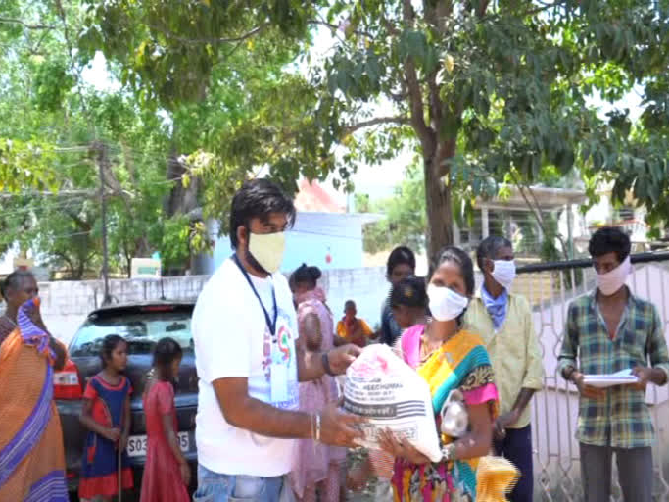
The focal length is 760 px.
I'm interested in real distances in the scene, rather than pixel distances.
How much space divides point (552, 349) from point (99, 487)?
10.2 ft

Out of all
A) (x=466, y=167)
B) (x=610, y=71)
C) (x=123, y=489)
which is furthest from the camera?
(x=610, y=71)

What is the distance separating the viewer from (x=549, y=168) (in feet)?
25.0

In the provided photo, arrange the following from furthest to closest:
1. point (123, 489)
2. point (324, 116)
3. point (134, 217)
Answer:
1. point (134, 217)
2. point (324, 116)
3. point (123, 489)

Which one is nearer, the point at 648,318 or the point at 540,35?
the point at 648,318

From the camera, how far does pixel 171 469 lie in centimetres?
458

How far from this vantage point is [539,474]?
502cm

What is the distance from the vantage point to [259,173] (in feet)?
26.3

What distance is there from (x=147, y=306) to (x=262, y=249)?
3.56m

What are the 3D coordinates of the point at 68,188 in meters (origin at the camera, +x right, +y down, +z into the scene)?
(-7.91, -1.85, 22.46)

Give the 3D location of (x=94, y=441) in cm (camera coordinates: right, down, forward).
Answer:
(-154, 123, 487)

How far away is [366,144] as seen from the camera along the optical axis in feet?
30.0

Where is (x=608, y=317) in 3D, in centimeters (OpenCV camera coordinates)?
(132, 32, 364)

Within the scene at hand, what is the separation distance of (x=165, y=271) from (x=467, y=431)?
23.1 meters

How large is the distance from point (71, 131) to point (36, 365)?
50.9 feet

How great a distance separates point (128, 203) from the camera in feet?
66.8

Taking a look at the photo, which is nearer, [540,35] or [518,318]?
[518,318]

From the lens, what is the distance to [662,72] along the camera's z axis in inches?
227

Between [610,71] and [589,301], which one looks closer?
[589,301]

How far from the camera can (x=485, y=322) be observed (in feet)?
13.0

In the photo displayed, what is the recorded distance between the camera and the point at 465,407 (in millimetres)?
2568

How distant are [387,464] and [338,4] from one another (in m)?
4.91

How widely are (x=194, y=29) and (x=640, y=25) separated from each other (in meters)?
3.42
